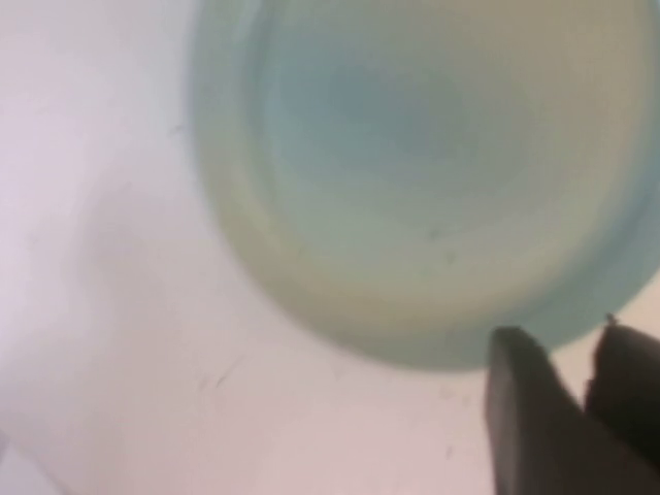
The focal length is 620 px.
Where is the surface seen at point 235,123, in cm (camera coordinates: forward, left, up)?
(28.4, 3.9, 6.0)

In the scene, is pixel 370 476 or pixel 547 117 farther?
pixel 370 476

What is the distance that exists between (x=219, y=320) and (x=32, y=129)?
167 mm

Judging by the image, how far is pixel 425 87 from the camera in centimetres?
23.3

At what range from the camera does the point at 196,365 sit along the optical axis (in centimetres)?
32.0

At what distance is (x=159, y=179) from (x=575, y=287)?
203 millimetres

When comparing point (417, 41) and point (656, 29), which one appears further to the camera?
point (417, 41)

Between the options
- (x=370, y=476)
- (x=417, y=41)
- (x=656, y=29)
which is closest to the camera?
(x=656, y=29)

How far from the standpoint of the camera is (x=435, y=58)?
0.752 ft

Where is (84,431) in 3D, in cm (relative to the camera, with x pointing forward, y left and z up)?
(37.6, 14.2, -10.6)

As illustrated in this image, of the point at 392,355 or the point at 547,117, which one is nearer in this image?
the point at 547,117

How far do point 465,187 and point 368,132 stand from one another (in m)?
0.05

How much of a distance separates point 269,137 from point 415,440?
143 millimetres

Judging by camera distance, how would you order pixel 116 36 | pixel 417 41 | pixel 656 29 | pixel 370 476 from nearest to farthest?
pixel 656 29
pixel 417 41
pixel 370 476
pixel 116 36

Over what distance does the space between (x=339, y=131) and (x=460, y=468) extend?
0.471 feet

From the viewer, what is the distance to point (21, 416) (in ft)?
1.33

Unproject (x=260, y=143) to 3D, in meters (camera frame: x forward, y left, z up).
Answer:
(0.279, 0.027, 0.050)

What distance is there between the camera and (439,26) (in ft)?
0.74

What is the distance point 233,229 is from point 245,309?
0.04 meters

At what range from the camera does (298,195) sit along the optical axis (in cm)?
27.1

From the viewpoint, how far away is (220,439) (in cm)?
31.8

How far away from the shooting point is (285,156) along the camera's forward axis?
272 mm

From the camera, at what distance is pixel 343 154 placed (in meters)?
0.26
